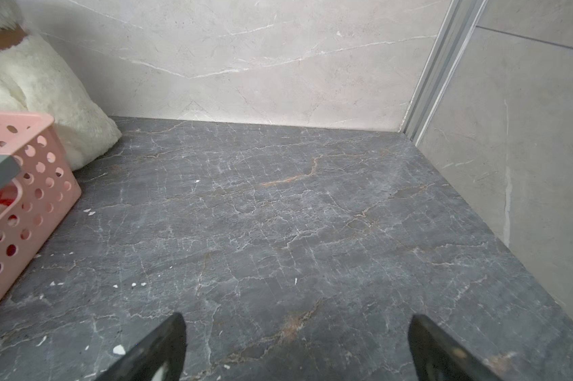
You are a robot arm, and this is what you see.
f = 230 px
Along where the gripper points, the separation between its tips and the white plush toy is 176mm.
In end-effector coordinates, the vertical delta from the gripper's pointing axis to the white plush toy is 80mm up.
The TCP must translate sideways to align with the white plush toy, by 260mm to the left.
